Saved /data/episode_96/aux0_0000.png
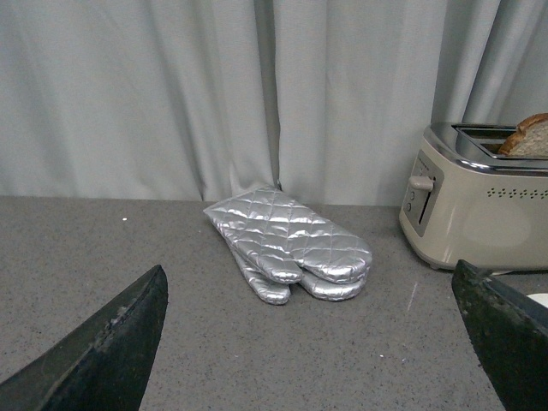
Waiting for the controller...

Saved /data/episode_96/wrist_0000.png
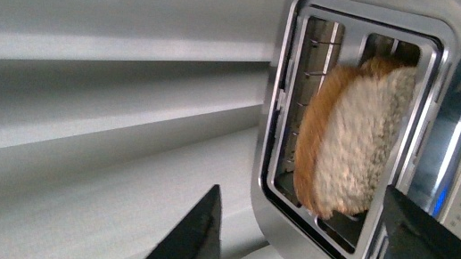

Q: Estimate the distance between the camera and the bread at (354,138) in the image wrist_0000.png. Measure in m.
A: 0.203 metres.
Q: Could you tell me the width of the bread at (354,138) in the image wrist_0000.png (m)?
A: 0.054 metres.
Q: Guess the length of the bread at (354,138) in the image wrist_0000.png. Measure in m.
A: 0.106 metres.
